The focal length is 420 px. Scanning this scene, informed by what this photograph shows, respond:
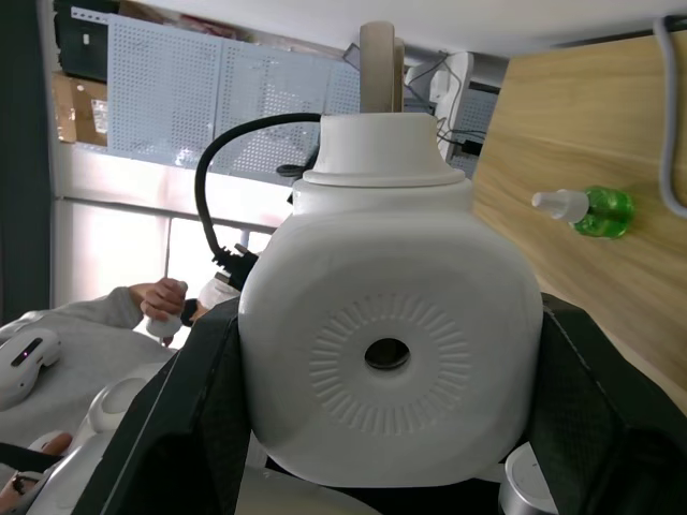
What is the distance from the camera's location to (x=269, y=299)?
0.07 m

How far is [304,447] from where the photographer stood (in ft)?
0.27

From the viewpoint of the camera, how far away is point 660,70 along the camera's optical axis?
14.84 inches

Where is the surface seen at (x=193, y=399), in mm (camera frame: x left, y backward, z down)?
(22, -61, 20)

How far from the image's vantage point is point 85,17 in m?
1.31

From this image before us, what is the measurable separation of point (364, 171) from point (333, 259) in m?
0.02

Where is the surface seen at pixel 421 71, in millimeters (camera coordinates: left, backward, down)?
(-186, -982, -449)

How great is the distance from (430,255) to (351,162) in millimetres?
23

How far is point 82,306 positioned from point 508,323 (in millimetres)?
1011

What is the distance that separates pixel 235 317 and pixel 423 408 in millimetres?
40

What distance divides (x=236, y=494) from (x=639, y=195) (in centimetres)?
43.2

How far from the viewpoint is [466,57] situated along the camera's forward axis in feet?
2.71

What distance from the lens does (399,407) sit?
0.08 metres

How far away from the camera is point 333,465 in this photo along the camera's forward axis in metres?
0.08

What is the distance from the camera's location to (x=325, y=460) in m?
0.08

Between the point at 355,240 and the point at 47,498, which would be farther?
the point at 47,498

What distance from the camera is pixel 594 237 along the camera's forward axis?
424 mm

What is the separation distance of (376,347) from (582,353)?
0.116ft

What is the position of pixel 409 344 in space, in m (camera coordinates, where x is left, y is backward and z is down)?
(-0.012, -0.077, 0.016)

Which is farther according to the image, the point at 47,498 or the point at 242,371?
the point at 47,498

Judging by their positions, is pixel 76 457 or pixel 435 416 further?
pixel 76 457
